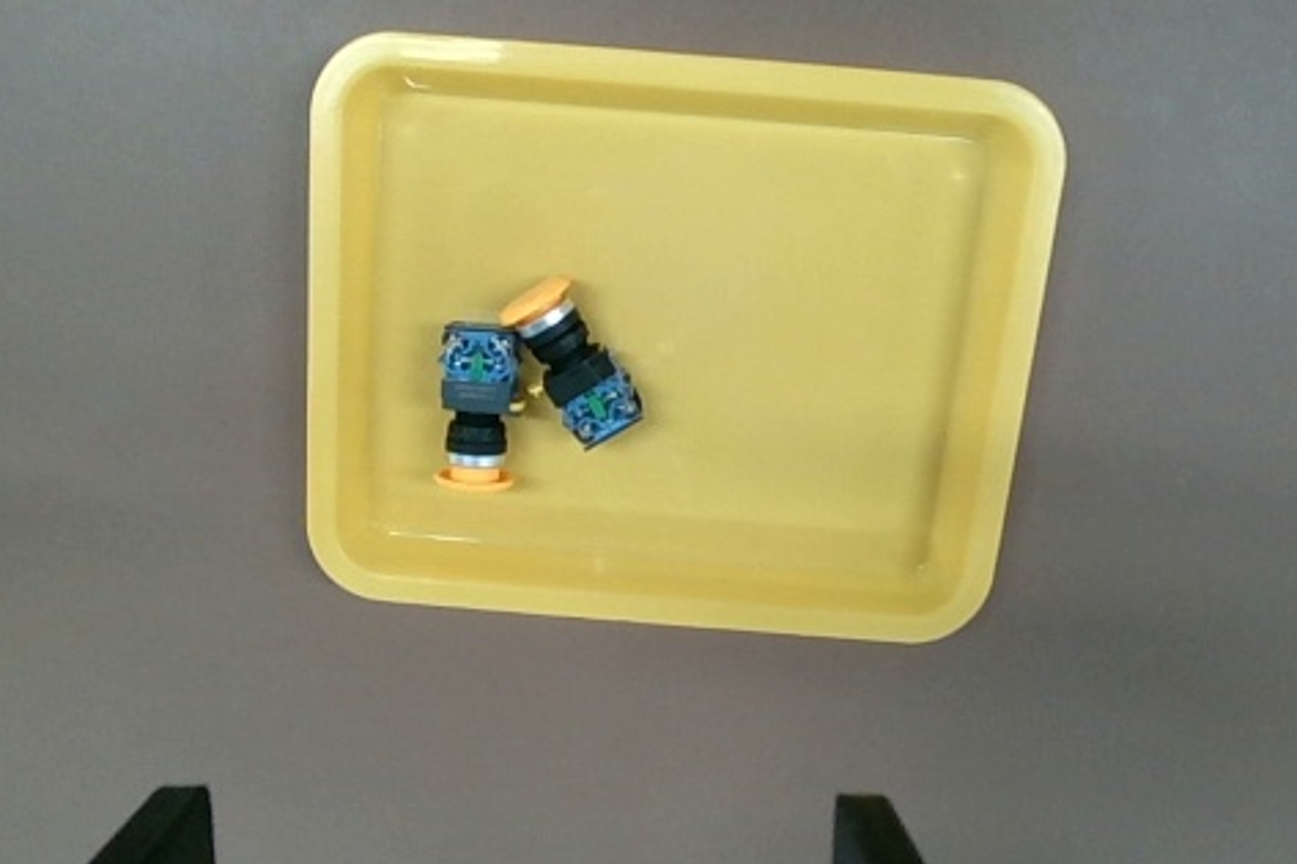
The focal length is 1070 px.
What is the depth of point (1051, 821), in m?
0.57
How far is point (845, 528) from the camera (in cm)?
53.8
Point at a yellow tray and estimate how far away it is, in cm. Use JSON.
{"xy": [802, 250], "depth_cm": 50.5}
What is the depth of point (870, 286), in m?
0.51
